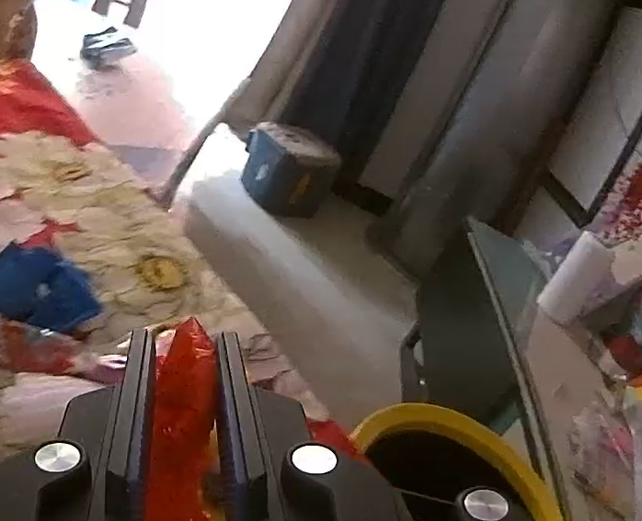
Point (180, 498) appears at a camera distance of 103mm.
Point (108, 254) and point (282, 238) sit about 1495mm from each other.
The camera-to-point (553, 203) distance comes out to 1880mm.
